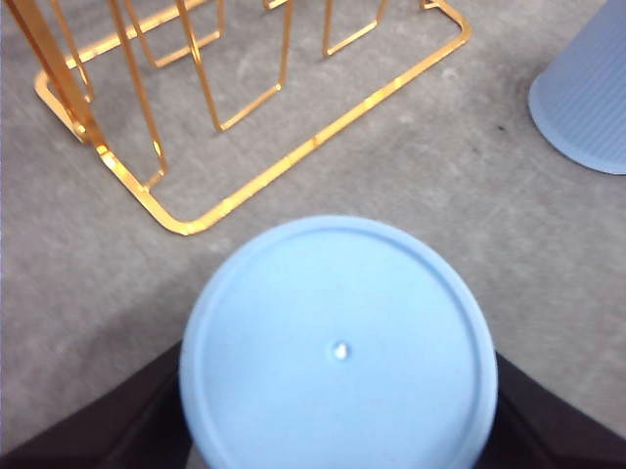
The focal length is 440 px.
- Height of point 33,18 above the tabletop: 80 mm
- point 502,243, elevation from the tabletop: 0 mm
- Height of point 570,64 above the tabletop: 33 mm
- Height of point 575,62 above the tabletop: 36 mm
